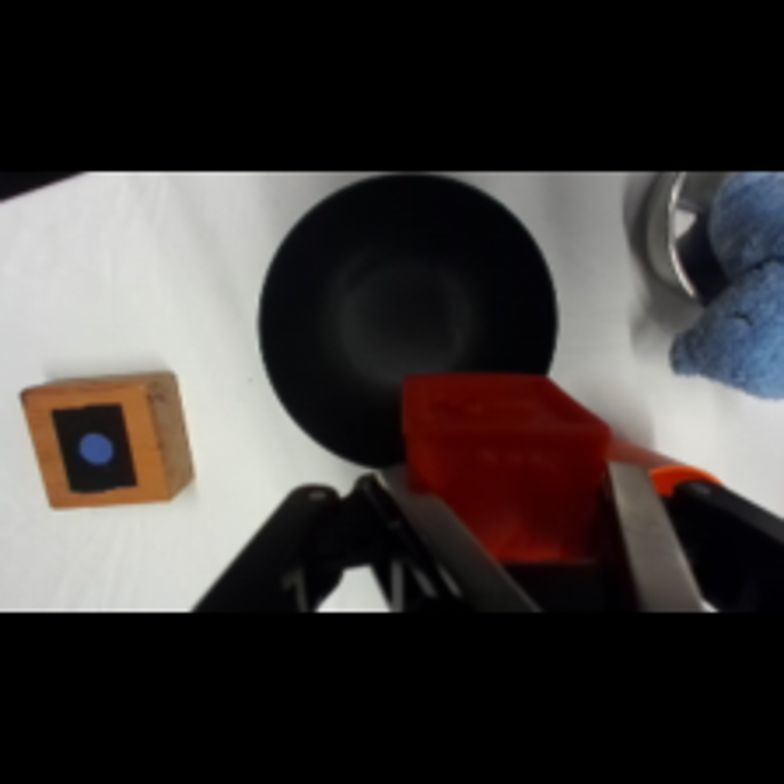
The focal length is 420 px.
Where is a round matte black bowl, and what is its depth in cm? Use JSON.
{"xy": [386, 281], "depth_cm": 29.9}
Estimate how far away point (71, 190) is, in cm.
28.9
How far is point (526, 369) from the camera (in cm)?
26.5
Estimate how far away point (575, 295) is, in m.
0.305
